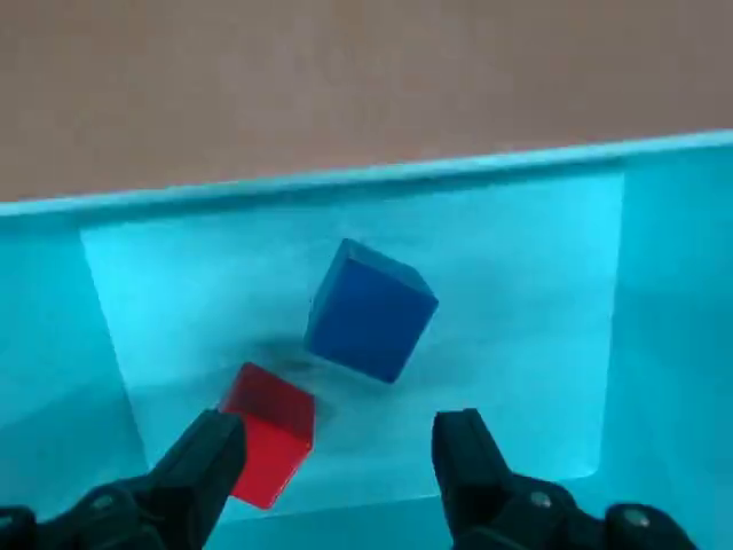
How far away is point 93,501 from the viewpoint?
9.1cm

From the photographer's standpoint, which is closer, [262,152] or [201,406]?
[262,152]

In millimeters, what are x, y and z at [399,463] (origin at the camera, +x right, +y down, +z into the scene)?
(19, 121, 292)

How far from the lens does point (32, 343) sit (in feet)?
0.644

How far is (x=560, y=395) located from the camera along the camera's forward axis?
28.5 centimetres

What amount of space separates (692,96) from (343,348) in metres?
0.230

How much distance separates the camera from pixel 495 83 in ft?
0.746

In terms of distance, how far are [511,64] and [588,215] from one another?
0.093 m

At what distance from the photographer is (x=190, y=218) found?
234mm

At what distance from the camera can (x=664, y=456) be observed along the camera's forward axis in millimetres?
241

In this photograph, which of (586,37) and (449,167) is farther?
(586,37)

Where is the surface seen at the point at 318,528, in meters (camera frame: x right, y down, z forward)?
(-0.033, 0.162, 0.287)

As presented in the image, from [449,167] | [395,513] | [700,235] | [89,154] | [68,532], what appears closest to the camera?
[68,532]

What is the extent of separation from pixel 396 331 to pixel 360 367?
0.025m

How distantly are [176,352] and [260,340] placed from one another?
0.161 feet

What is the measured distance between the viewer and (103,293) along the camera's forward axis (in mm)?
243

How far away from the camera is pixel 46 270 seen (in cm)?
20.8

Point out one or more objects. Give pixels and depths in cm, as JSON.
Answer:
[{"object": "little red cube", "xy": [267, 431], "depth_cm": 21.4}, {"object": "small dark blue cube", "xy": [370, 309], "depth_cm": 20.5}]
